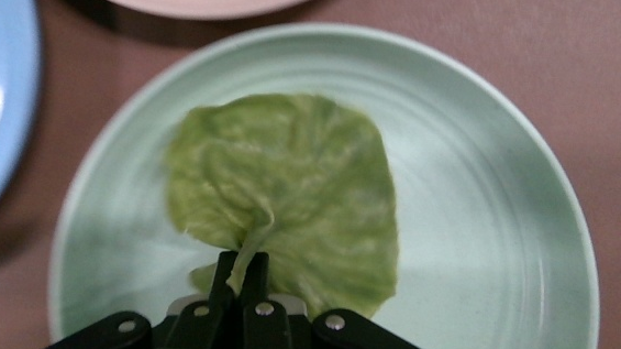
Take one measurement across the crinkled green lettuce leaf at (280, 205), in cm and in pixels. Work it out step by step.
Actual size: about 8.5 cm
Edge pixels: (168, 208), (394, 203)
Apparent size = sqrt((394 - 168)^2 + (208 - 203)^2) = 226 px
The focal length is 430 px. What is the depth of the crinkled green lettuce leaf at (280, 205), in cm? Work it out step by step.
Depth = focal length * actual size / apparent size = 430 * 8.5 / 226 = 16.2 cm
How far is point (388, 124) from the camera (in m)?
0.170
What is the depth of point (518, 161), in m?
0.160
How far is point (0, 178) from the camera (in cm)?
16.7
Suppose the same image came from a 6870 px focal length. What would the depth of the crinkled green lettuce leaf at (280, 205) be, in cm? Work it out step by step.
Depth = focal length * actual size / apparent size = 6870 * 8.5 / 226 = 258.4 cm
